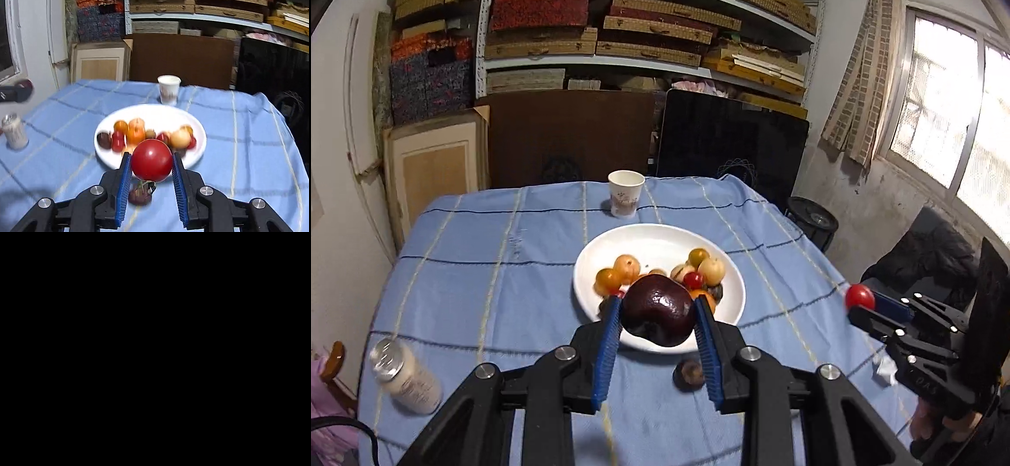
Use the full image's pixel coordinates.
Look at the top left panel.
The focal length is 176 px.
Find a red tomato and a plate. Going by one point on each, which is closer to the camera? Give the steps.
Red tomato: at (152, 164), depth ≈ 11.0 cm
Plate: at (151, 111), depth ≈ 49.8 cm
Compare the depths: 11.0 < 49.8
Closer to the camera: red tomato
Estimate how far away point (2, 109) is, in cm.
101.4
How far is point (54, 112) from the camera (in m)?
0.544
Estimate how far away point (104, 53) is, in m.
1.446
